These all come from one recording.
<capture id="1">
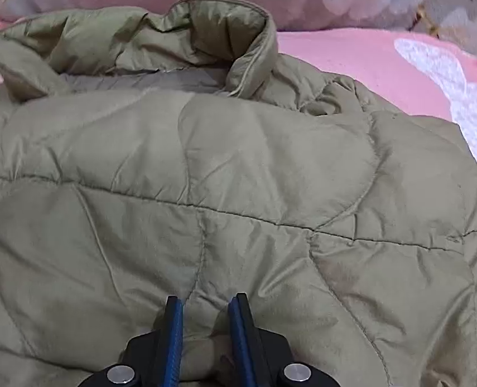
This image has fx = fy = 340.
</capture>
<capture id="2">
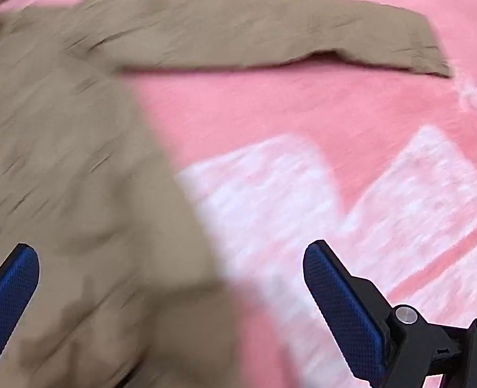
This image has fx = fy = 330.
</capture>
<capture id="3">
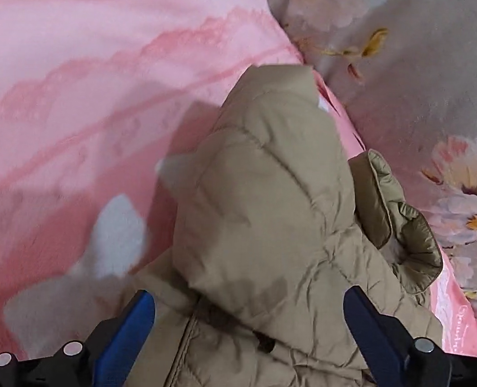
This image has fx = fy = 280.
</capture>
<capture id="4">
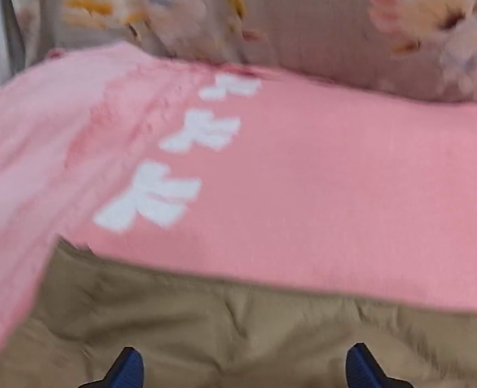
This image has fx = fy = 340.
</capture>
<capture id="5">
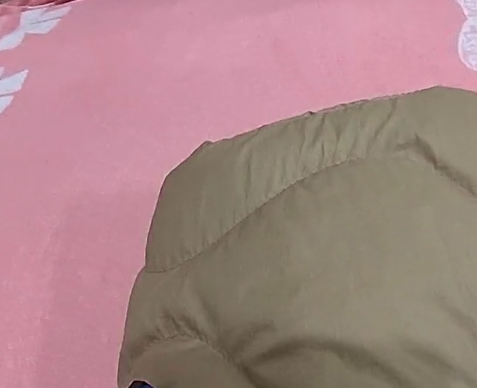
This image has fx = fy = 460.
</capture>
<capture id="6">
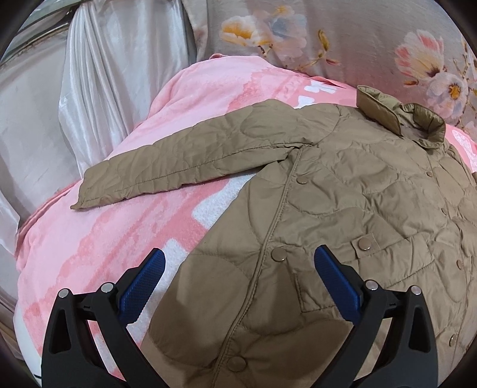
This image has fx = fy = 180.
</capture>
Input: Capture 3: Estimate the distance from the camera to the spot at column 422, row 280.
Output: approx. 34.0 cm
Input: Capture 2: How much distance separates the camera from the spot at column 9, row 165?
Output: approx. 20.6 cm
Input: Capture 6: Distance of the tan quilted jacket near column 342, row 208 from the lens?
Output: approx. 15.7 cm
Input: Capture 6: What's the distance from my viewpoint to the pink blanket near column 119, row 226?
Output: approx. 20.1 cm
